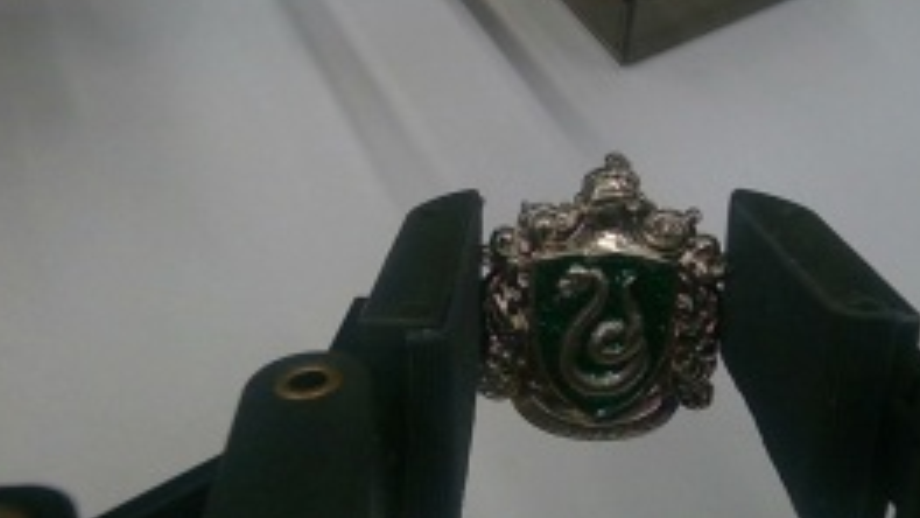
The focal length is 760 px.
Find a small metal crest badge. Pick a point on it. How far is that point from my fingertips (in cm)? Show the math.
Where the fingertips would meet: pixel (583, 261), depth ≈ 11.2 cm
Small metal crest badge: pixel (603, 274), depth ≈ 9.2 cm
Forward = object depth - fingertip depth = 9.2 - 11.2 = -2.0 cm
Right of the fingertips ≈ 0.1 cm
Down from the fingertips ≈ 0.0 cm
Total distance = sqrt(forward^2 + right^2 + down^2) = sqrt((-2.0)^2 + 0.1^2 + 0.0^2) = 2.0 cm
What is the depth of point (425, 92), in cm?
31.4
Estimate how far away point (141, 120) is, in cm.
30.3
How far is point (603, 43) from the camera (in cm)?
33.0
